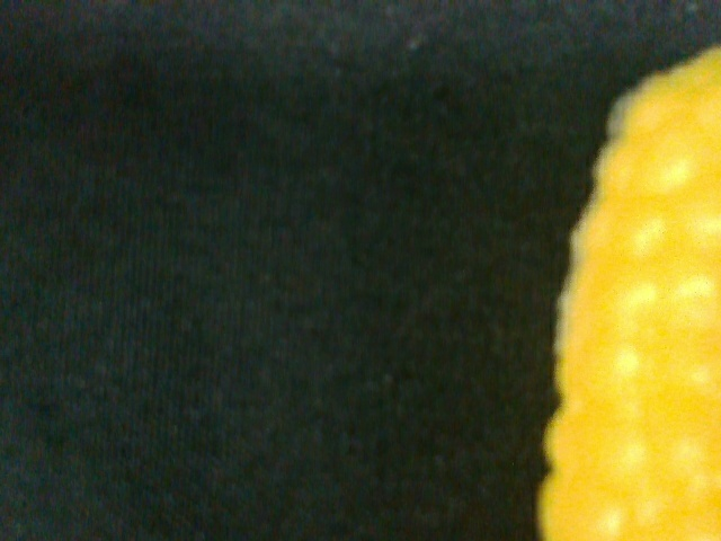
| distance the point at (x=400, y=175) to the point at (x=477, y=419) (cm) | 2.2 |
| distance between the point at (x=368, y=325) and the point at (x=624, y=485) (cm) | 2.5 |
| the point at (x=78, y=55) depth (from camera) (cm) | 5.8 |
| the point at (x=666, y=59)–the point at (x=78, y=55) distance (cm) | 4.9 |
